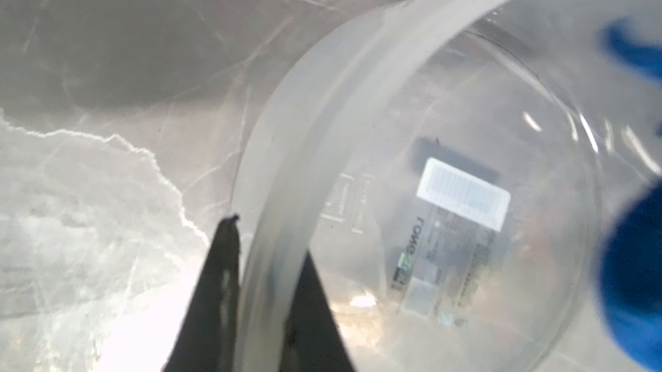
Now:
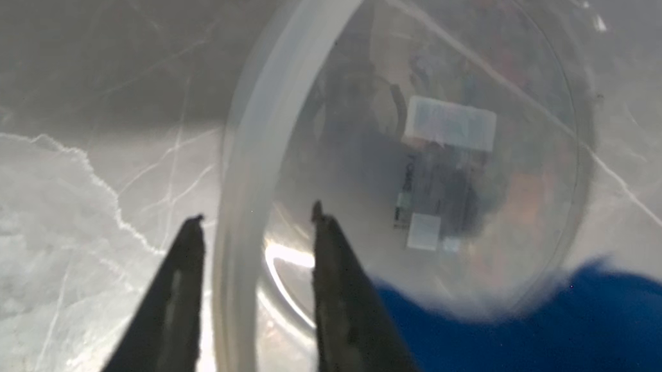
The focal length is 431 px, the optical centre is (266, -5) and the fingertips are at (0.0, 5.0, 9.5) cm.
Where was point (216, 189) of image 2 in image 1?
[261, 201]
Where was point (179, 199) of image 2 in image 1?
[237, 201]
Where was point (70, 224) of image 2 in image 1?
[138, 219]
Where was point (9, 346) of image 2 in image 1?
[82, 329]
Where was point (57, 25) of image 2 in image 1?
[130, 33]
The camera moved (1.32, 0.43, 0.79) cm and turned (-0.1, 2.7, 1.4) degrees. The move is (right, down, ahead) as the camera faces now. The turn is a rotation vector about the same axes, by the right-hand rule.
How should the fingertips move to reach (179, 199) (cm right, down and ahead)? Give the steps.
Match in image 1: (237, 201)
Lens distortion: small
Without the rotation = (237, 201) rotated by (0.1, -2.7, -1.4) degrees = (222, 202)
Parallax in x = 222 - 179 = 43 px
Pixels from centre = 222 - 266 = -44 px
Depth = (focal length · move right - pixels from centre · move ahead) / parallax = (431 · 1.32 - (-44) · 0.79) / 43 = (568.92 - (-34.76)) / 43 = 603.68 / 43 = 14.0 cm
Right of the camera ≈ -2.8 cm
Down from the camera ≈ 6.2 cm
From the fingertips = (right, down, depth) - fingertips = (-2.8, 6.2, 14.0) - (0.0, 5.0, 9.5) = (-2.8, 1.2, 4.5) cm
If I closed now, would that point be between the fingertips? no
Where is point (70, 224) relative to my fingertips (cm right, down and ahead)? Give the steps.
Match in image 1: (138, 219)
Lens distortion: small
Without the rotation = (138, 219) rotated by (0.1, -2.7, -1.4) degrees = (121, 225)
Parallax in x = 121 - 70 = 51 px
Pixels from centre = 121 - 266 = -145 px
Depth = (focal length · move right - pixels from centre · move ahead) / parallax = (431 · 1.32 - (-145) · 0.79) / 51 = (568.92 - (-114.55)) / 51 = 683.47 / 51 = 13.4 cm
Right of the camera ≈ -6.1 cm
Down from the camera ≈ 6.7 cm
From the fingertips = (right, down, depth) - fingertips = (-6.1, 6.7, 13.4) - (0.0, 5.0, 9.5) = (-6.1, 1.7, 3.9) cm
If I closed now, would that point be between the fingertips? no
